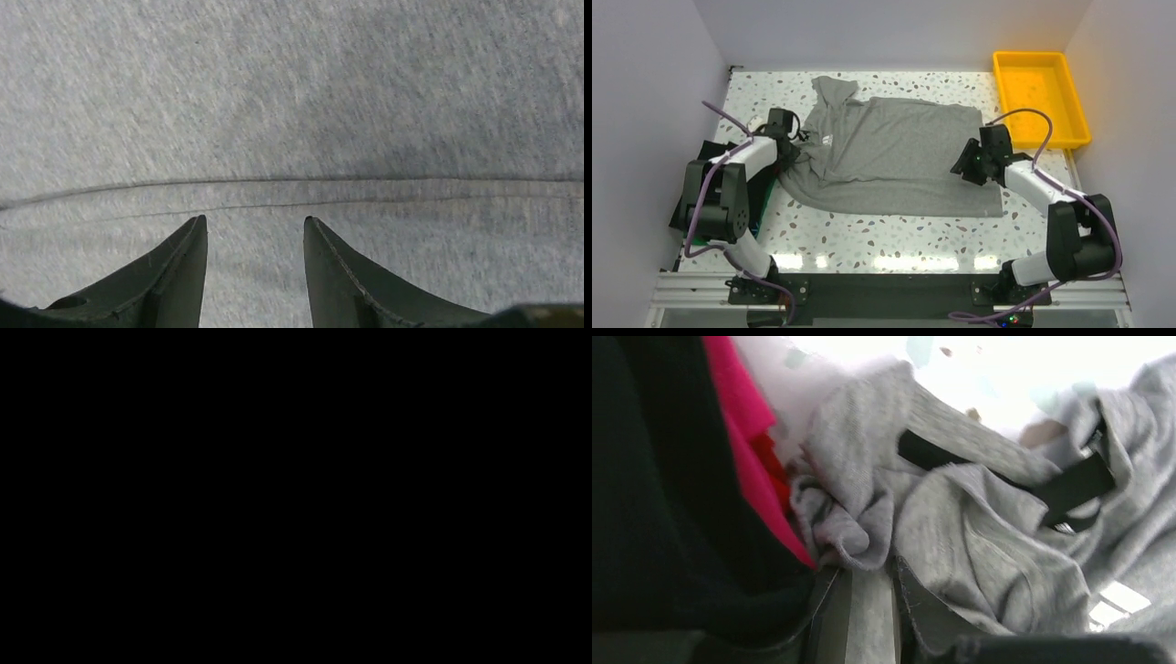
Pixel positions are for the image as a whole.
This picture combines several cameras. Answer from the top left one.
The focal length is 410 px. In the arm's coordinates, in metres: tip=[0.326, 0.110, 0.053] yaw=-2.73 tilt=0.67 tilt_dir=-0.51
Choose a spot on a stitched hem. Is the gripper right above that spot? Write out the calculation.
Stitched hem: pixel (250, 187)
Where the gripper would land: (294, 188)
Error right in the picture ≈ -0.022 m
Error up in the picture ≈ -0.003 m
Picture right, in the arm's axes = (cos(yaw), sin(yaw)) = (cos(-2.73), sin(-2.73)) = (-0.916, -0.400)
Picture up, in the arm's axes = (-sin(yaw), cos(yaw)) = (0.400, -0.916)
Move = error right × picture right + error up × picture up = -0.022 × (-0.916, -0.400) + (-0.003) × (0.400, -0.916) = (0.019, 0.012) m
Target = tip + move = (0.326, 0.110) + (0.019, 0.012) = (0.345, 0.122) m
Length of the move = √(0.019² + 0.012²) = 0.022 m
Lined up (within 0.02 m)? 0.022 ≥ 0.02, so no
